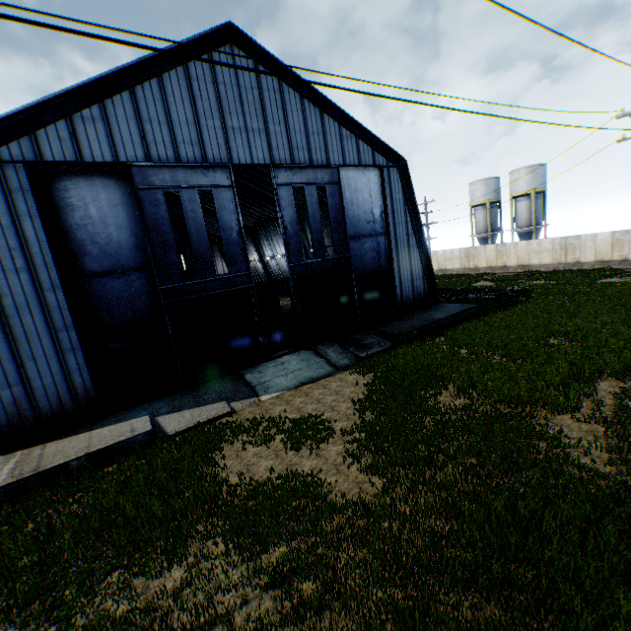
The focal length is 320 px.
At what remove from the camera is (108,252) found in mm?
14078

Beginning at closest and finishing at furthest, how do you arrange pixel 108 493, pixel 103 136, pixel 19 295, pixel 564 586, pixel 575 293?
pixel 564 586 → pixel 108 493 → pixel 19 295 → pixel 103 136 → pixel 575 293

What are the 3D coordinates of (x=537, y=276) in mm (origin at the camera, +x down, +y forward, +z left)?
(-4154, 33656, -23717)

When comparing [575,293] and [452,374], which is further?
[575,293]

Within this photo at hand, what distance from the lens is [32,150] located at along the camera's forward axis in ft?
39.7

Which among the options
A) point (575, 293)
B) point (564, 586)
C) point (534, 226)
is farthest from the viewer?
point (534, 226)

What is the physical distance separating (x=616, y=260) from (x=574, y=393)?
29934 millimetres

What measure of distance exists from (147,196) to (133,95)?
4.28m

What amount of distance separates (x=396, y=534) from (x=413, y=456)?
94.6 inches

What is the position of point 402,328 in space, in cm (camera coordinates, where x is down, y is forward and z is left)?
(84, 1998, -553)

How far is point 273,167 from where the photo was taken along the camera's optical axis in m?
17.2

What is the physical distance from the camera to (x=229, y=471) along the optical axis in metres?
9.81

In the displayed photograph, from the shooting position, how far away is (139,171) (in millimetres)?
13914

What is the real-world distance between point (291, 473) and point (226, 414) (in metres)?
5.59

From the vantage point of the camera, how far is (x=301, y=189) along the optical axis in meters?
31.0

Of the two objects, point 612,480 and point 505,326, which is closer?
point 612,480

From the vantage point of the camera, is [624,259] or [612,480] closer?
[612,480]

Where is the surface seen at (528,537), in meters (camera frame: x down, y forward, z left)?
(4.15, 5.89, -3.99)

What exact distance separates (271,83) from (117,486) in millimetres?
19484

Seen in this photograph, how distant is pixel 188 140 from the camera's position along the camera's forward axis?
1503cm

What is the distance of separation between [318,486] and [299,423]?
10.9ft

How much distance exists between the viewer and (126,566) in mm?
6992

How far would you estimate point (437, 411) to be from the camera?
35.7ft
